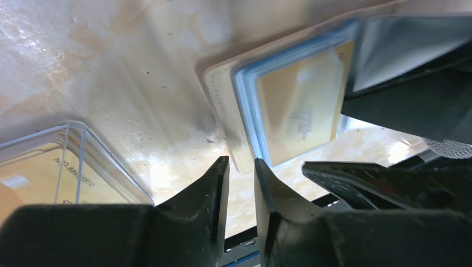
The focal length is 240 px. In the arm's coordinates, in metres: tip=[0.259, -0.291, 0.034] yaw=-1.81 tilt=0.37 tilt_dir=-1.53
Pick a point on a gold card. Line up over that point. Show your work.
Gold card: pixel (300, 90)
Going straight down, the gripper lands at: (231, 146)
Offset right in the image ≈ 0.038 m
Offset up in the image ≈ 0.043 m
Image right, in the arm's axes = (cos(yaw), sin(yaw)) = (cos(-1.81), sin(-1.81)) = (-0.237, -0.972)
Image up, in the arm's axes = (-sin(yaw), cos(yaw)) = (0.972, -0.237)
Move = offset right × image right + offset up × image up = 0.038 × (-0.237, -0.972) + 0.043 × (0.972, -0.237) = (0.033, -0.047) m
New position = tip + move = (0.259, -0.291) + (0.033, -0.047) = (0.292, -0.338) m
Distance to move = √(0.033² + (-0.047)²) = 0.057 m
Lined up already (within 0.02 m)? 0.057 ≥ 0.02, so no
